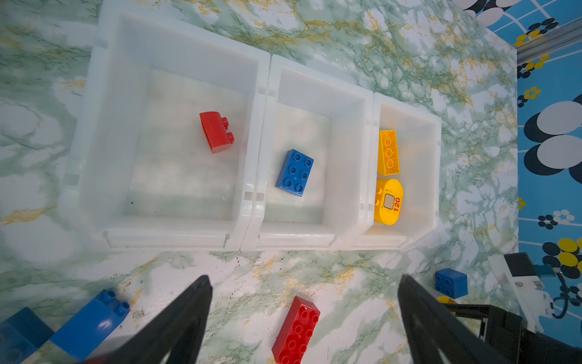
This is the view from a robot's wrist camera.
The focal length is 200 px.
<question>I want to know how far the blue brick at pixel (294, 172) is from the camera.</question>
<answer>The depth is 24.8 centimetres.</answer>
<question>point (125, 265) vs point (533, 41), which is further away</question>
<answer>I'd go with point (533, 41).</answer>
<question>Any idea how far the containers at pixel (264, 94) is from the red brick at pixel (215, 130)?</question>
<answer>Around 5.8 centimetres.</answer>
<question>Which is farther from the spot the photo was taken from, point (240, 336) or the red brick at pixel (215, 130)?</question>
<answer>Probably point (240, 336).</answer>
